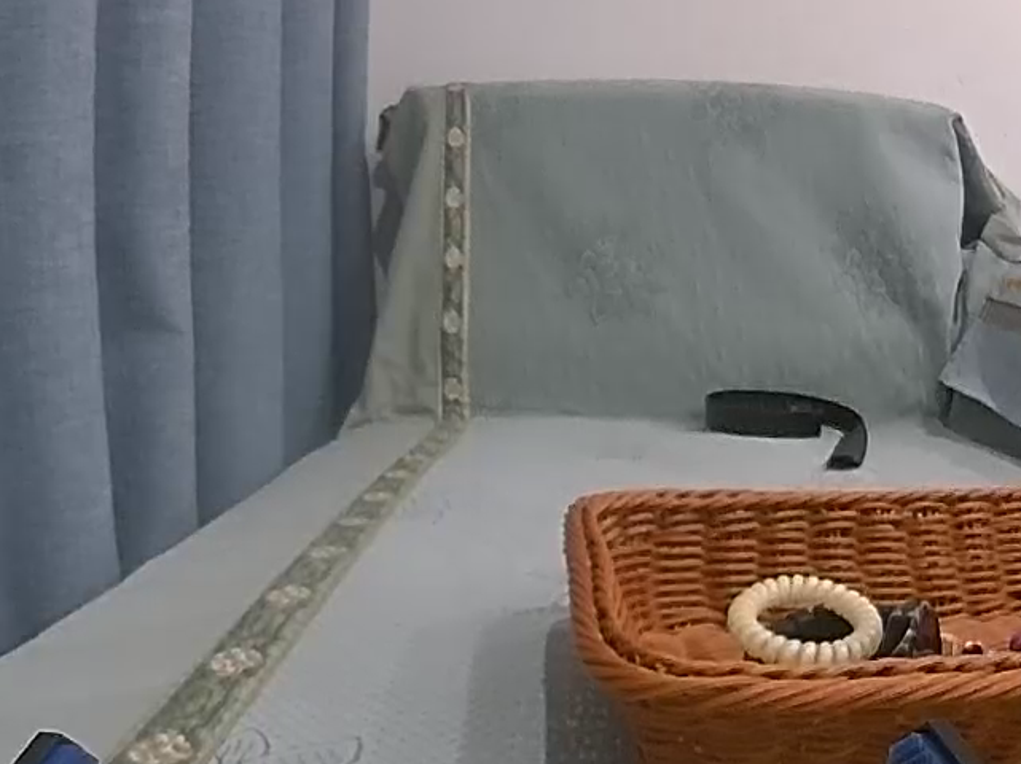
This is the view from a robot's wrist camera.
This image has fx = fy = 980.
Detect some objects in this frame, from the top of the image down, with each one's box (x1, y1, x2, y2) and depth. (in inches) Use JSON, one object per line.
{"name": "black strap", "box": [704, 390, 868, 470], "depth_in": 43.4}
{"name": "cream beaded bracelet", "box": [726, 575, 882, 672], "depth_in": 12.6}

